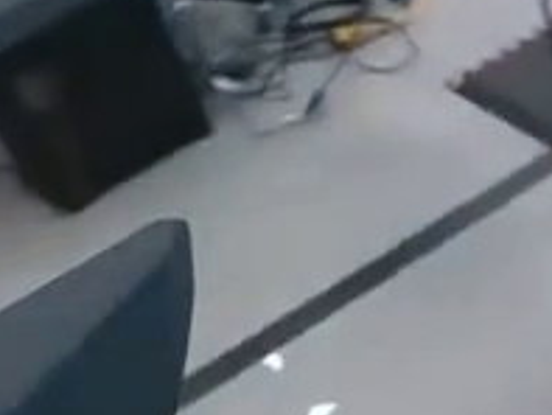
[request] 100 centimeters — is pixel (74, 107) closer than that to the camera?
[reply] nope
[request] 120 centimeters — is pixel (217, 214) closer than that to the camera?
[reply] nope
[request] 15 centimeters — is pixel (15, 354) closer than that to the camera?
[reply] yep
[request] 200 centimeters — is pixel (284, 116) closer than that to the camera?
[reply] nope
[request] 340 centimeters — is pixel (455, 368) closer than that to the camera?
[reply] yep
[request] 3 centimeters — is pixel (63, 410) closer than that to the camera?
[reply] nope
